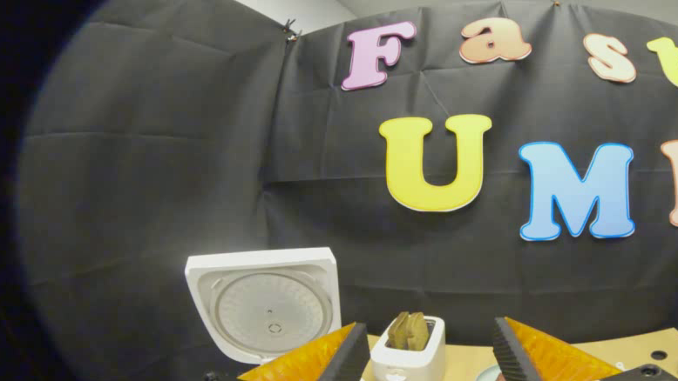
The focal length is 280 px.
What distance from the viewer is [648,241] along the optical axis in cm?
39.4

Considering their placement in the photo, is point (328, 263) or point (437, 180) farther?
point (437, 180)

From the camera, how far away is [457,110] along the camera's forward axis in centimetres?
77.5

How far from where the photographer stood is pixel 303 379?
8.7 cm

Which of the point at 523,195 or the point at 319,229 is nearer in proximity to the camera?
the point at 523,195

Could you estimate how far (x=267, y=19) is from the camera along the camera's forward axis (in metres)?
1.08

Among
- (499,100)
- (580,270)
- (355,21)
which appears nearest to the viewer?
(580,270)

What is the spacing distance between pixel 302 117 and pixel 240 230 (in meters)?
0.54

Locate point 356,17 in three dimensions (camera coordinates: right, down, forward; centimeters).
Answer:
(1.0, -203.5, 239.5)

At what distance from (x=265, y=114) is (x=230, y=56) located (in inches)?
13.25

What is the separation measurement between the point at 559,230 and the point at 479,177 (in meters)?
0.29

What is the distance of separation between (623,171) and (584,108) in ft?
0.82

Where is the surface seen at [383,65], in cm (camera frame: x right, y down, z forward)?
(13.2, -52.7, 93.1)

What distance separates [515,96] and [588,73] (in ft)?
0.93

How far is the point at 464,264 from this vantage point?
0.73 meters

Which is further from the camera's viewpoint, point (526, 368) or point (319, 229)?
point (319, 229)

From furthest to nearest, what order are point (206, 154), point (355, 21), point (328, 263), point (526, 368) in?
point (355, 21) → point (206, 154) → point (328, 263) → point (526, 368)

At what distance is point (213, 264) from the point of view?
38.1cm

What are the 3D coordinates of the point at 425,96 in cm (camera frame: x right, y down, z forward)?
(26.5, -35.9, 83.5)

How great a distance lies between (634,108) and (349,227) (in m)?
1.06

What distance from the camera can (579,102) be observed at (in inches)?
21.76

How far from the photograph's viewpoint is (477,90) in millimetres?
743

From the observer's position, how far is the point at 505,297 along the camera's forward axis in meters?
0.65
